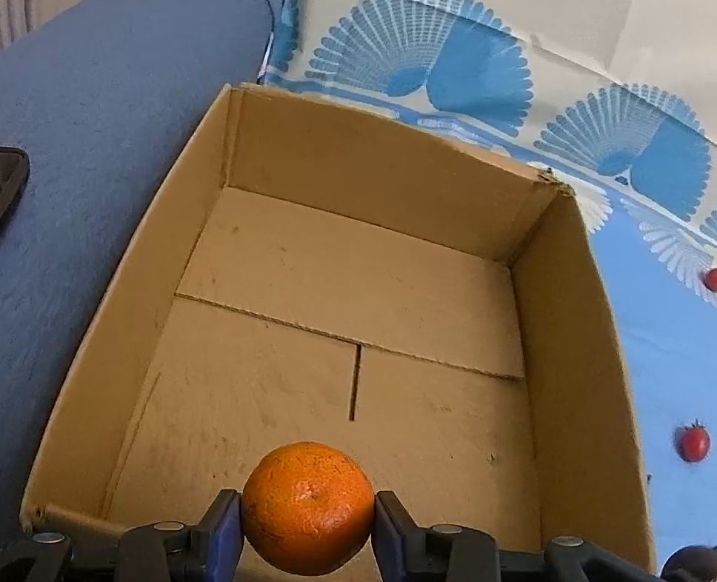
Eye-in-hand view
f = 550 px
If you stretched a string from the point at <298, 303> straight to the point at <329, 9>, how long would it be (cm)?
about 38.7 centimeters
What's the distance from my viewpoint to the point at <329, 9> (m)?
about 0.584 meters
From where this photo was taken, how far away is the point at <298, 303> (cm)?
about 39.8 centimeters
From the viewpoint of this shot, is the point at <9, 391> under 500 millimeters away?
yes
